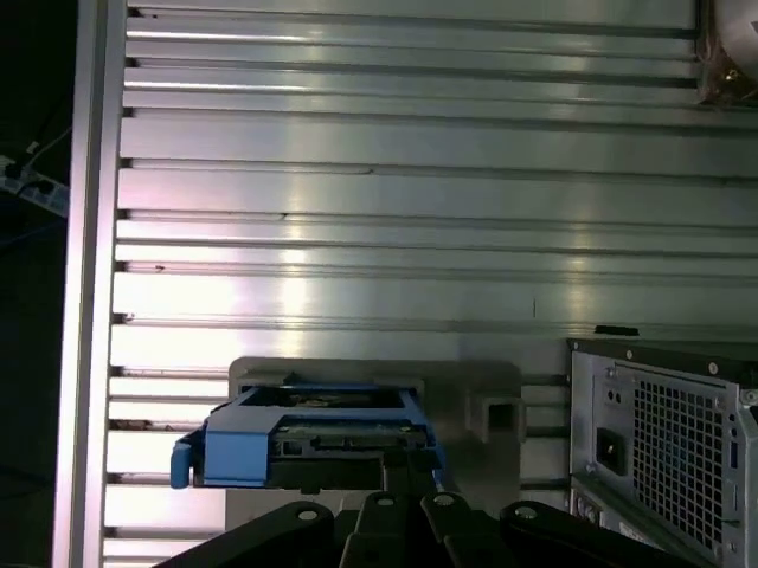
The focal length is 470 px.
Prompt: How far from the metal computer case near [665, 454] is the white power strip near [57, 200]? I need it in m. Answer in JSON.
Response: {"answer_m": 1.346}

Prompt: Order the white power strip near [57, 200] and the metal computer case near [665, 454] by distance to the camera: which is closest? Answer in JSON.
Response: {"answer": "metal computer case"}

